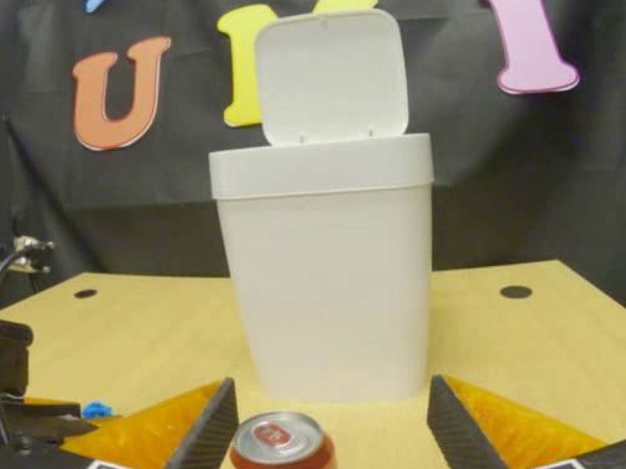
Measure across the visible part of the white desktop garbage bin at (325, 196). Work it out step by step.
Physical size ≈ 18.4 cm
Edges: (219, 215), (429, 201)
Apparent size = √((429 − 219)² + (215 − 201)²) = 210 px
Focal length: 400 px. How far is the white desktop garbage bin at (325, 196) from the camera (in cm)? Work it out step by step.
Distance from the camera = focal length × physical size / apparent size = 400 × 18.4 / 210 = 35.0 cm
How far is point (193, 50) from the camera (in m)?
0.793
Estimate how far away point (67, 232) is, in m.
0.900
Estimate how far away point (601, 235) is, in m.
0.680
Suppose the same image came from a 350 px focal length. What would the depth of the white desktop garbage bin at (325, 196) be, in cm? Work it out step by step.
Distance from the camera = focal length × physical size / apparent size = 350 × 18.4 / 210 = 30.7 cm
